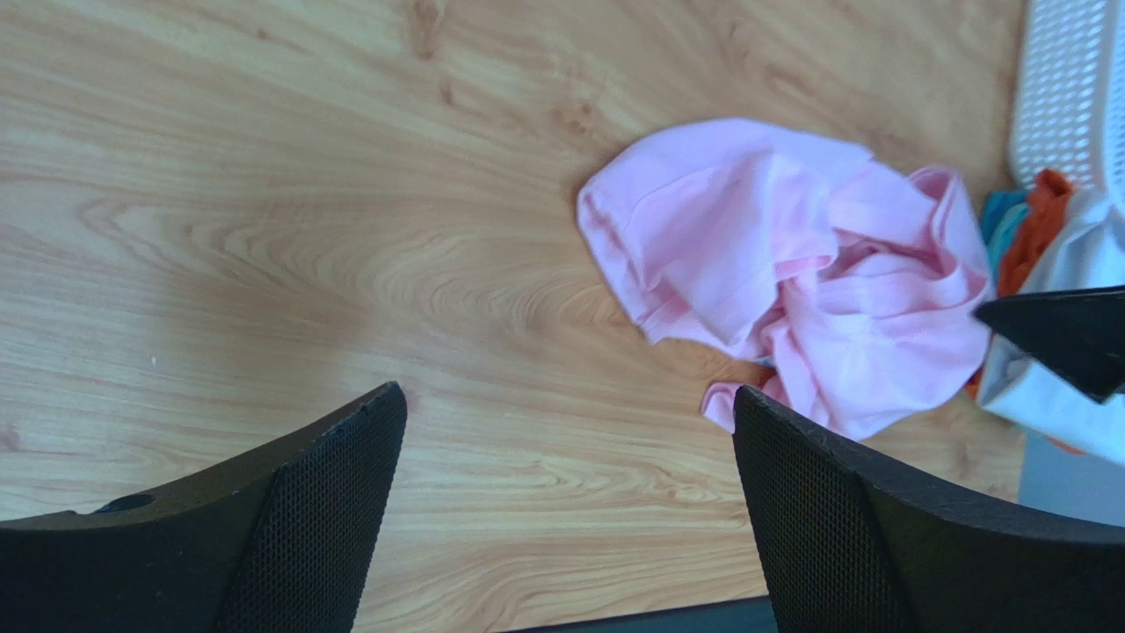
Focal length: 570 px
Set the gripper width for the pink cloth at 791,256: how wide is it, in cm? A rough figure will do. The pink cloth at 791,256: about 15 cm.
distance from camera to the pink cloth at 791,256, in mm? About 345 mm.
